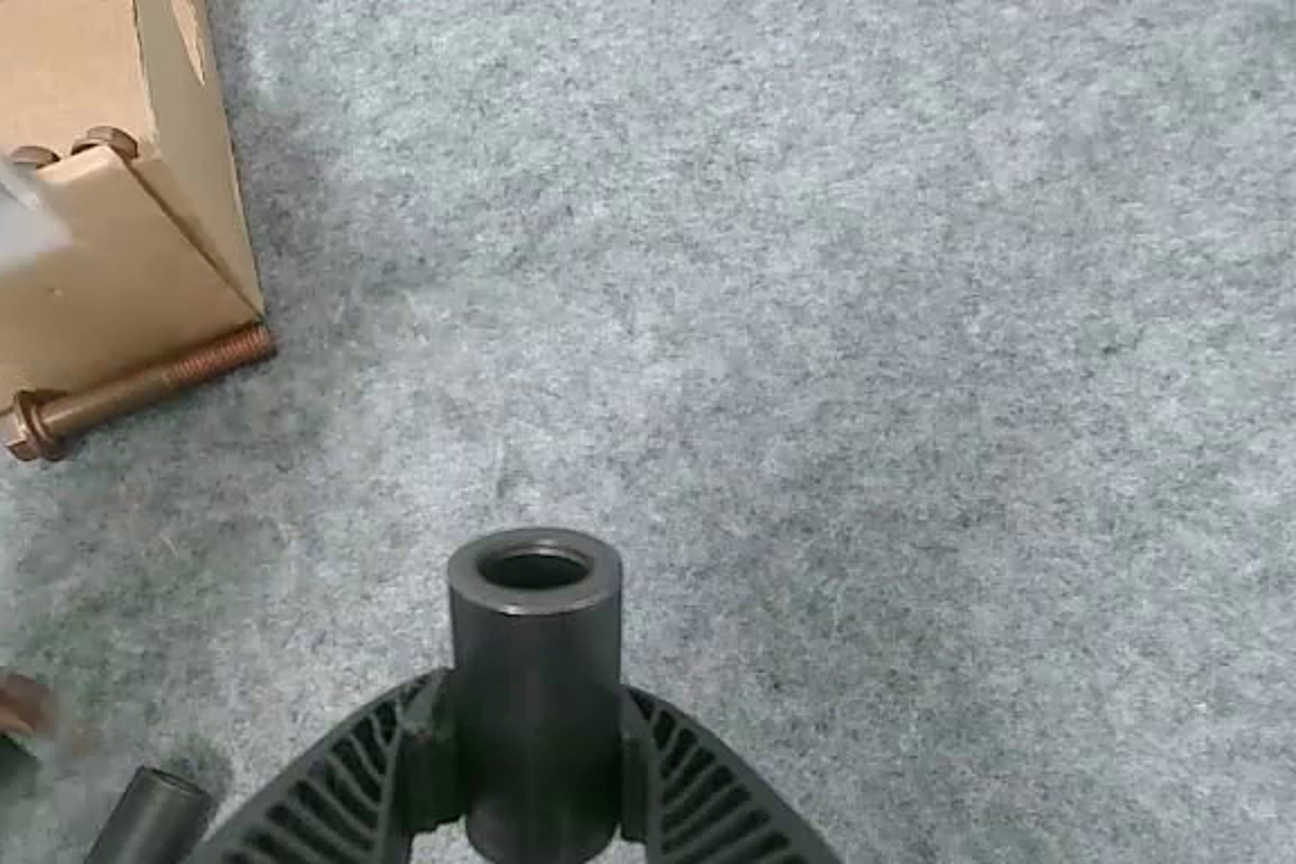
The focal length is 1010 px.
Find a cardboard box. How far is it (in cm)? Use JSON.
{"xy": [154, 280], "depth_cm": 25.7}
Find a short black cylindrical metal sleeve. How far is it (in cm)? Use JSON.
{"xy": [554, 822], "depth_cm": 11.5}
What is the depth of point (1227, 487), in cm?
22.4
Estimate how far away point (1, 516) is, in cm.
28.0
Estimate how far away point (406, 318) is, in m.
0.28
